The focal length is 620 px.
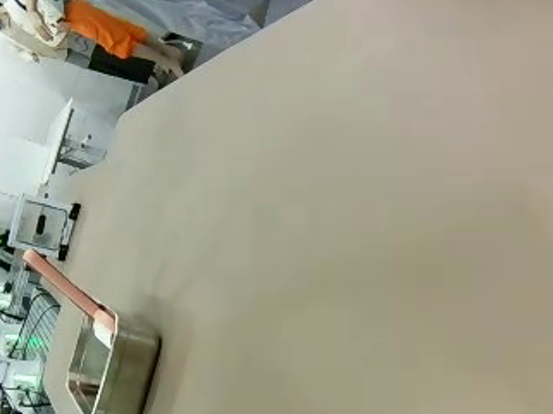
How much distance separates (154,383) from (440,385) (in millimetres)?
416

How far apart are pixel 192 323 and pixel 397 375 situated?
1.026 feet

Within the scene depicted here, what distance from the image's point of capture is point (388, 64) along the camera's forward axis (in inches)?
17.86

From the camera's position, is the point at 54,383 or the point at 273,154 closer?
the point at 273,154

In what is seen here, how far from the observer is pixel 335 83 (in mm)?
514

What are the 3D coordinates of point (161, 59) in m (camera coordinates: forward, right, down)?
(4.236, -0.784, -1.039)

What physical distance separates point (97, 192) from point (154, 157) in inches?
14.63

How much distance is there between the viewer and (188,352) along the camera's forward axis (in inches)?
23.48

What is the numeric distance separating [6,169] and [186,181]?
4.420 meters

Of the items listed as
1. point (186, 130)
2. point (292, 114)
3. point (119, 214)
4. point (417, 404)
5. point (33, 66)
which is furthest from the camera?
point (33, 66)

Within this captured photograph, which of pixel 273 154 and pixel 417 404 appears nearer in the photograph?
pixel 417 404

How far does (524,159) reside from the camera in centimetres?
31.0

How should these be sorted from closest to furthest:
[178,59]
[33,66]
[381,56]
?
1. [381,56]
2. [178,59]
3. [33,66]

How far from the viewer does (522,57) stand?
333mm

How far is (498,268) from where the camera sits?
301 millimetres

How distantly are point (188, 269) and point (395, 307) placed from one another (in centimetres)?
35.1

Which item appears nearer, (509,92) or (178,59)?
(509,92)

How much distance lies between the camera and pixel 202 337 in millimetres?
576

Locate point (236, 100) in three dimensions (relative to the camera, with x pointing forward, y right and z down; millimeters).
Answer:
(703, -44, -121)

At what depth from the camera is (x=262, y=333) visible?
484mm

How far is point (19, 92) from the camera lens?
4769mm

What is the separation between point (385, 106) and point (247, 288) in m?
0.200

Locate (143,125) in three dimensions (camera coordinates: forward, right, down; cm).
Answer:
(106.5, -22.7, -14.5)
